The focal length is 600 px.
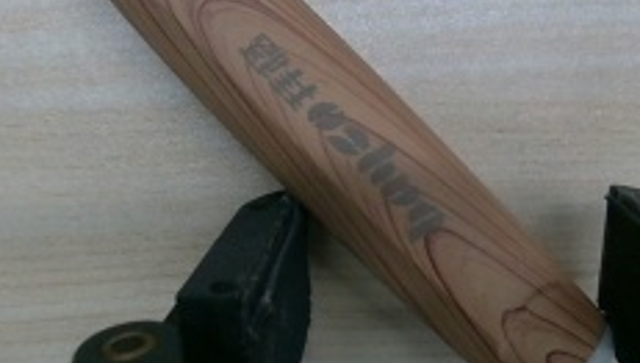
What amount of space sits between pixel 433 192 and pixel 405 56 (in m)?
0.04

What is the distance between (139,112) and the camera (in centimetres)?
11.4

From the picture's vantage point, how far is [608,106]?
10.6 cm

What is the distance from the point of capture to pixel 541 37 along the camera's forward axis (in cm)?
10.6

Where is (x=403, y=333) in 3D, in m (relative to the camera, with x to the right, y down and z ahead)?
(0.016, 0.029, 0.112)

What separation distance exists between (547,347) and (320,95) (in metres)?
0.05

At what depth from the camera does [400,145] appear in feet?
0.27

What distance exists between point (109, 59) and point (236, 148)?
0.03 m

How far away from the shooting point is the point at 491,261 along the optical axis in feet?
0.26

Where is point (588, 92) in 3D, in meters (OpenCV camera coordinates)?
(0.050, -0.017, 0.106)

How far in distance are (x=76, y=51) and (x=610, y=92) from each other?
0.10 meters

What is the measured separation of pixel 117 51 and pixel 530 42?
0.07 m

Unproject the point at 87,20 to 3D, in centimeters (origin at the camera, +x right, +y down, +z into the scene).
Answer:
(-4.0, -2.8, 11.4)

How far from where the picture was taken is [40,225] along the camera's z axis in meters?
0.12

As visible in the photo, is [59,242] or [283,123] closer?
[283,123]

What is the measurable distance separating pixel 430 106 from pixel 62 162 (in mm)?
67

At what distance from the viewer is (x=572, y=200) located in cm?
10.8

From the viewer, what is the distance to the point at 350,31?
109mm

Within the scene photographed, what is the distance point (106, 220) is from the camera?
4.52 inches

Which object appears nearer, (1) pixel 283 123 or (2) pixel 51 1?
(1) pixel 283 123

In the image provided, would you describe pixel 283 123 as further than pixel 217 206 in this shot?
No
